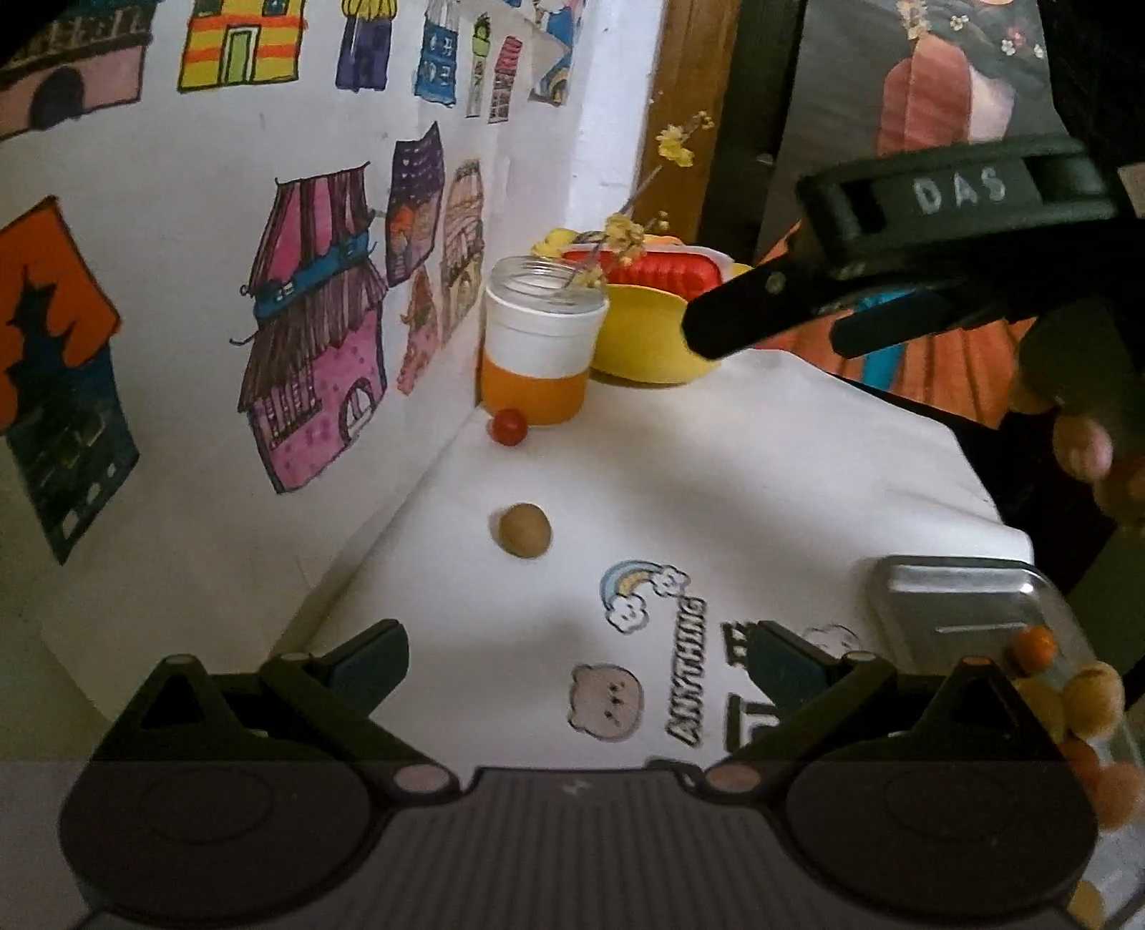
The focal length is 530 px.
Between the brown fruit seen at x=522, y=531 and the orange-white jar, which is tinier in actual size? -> the brown fruit
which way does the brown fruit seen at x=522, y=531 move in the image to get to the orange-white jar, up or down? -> up
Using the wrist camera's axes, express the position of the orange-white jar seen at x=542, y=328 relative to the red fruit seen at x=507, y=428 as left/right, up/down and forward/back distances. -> right 0.025 m, then up 0.062 m, then back 0.027 m
